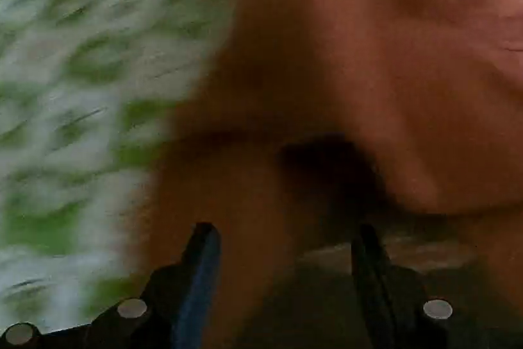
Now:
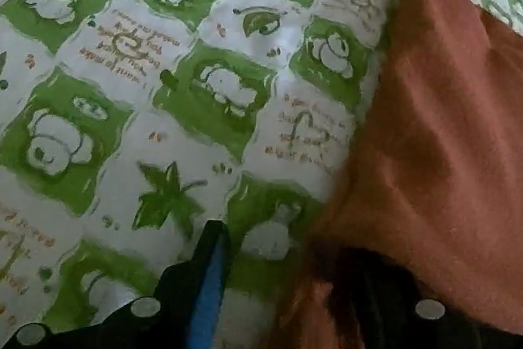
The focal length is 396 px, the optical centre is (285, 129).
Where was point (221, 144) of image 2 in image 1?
[109, 89]
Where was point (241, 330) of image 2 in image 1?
[137, 197]
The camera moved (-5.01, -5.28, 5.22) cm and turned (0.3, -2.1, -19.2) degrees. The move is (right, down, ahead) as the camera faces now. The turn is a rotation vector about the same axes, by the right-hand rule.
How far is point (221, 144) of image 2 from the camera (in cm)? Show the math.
In image 1: (109, 89)
Lens distortion: too large to triangulate
Estimated depth ≈ 14.3 cm
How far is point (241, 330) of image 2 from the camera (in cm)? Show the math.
In image 1: (137, 197)
Lens distortion: too large to triangulate
Estimated depth ≈ 10.9 cm
